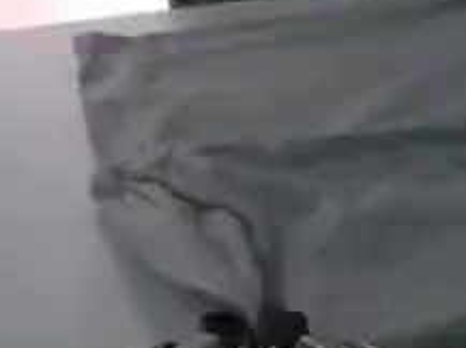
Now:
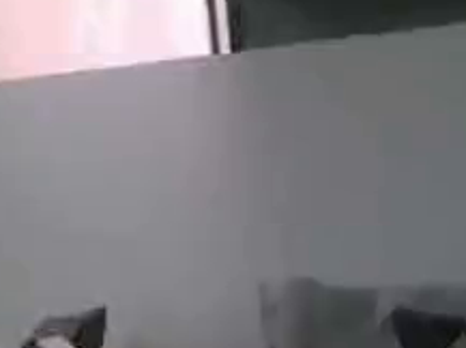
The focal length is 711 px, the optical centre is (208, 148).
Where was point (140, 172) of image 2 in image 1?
[76, 77]
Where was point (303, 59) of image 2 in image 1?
[208, 14]
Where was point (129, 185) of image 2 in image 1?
[67, 83]
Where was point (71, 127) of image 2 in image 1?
[30, 56]
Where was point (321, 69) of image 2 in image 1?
[218, 19]
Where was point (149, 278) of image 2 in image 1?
[73, 124]
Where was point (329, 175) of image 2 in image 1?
[207, 72]
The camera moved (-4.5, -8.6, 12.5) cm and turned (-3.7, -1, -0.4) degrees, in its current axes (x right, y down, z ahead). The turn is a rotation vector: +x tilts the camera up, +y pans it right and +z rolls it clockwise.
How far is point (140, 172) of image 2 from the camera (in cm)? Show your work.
Same point in image 1: (76, 77)
Lens distortion: small
Corrected for the turn = (76, 77) rotated by (3.7, 1, 0.4) degrees = (88, 30)
Shift in y = 30 - 172 = -142 px
Pixels from centre = 30 - 148 = -118 px
Depth = (focal length * move down - pixels from centre * move ahead) / shift = (711 * (-8.6) - (-118) * 12.5) / (-142) = (-6114.6 - (-1475)) / (-142) = -4639.6 / (-142) = 32.7 cm
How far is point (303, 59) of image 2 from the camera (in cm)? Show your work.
Same point in image 1: (208, 14)
Lens distortion: small
Corrected for the turn = (208, 14) rotated by (3.7, 1, 0.4) degrees = (222, -34)
Shift in y = -34 - 59 = -93 px
Pixels from centre = -34 - 148 = -182 px
Depth = (focal length * move down - pixels from centre * move ahead) / shift = (711 * (-8.6) - (-182) * 12.5) / (-93) = (-6114.6 - (-2275)) / (-93) = -3839.6 / (-93) = 41.3 cm
